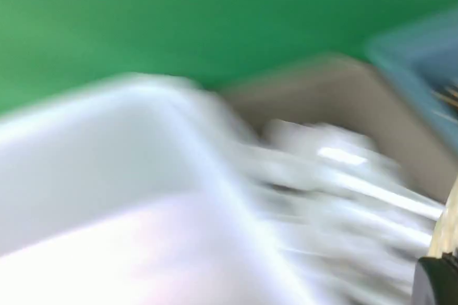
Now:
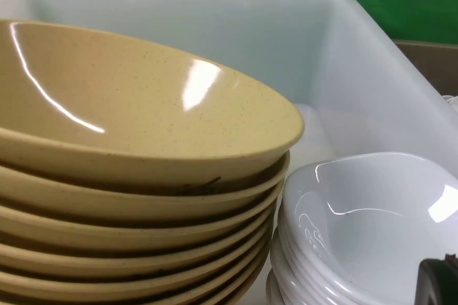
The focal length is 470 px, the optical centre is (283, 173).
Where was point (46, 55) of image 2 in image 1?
out of view
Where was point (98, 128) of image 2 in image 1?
out of view
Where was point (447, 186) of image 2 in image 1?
out of view
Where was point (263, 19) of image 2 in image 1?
[127, 132]
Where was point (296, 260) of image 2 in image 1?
out of view
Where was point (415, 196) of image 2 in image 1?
out of view
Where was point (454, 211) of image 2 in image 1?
out of view
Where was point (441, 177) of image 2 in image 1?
out of view
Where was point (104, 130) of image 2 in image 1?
out of view
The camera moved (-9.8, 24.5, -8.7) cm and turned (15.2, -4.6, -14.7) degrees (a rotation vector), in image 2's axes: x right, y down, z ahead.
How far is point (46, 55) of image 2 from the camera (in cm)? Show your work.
Same point in image 1: out of view, so can't triangulate
Depth ≈ 32.6 cm
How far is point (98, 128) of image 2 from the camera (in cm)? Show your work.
Same point in image 1: out of view, so can't triangulate
Depth ≈ 33.9 cm
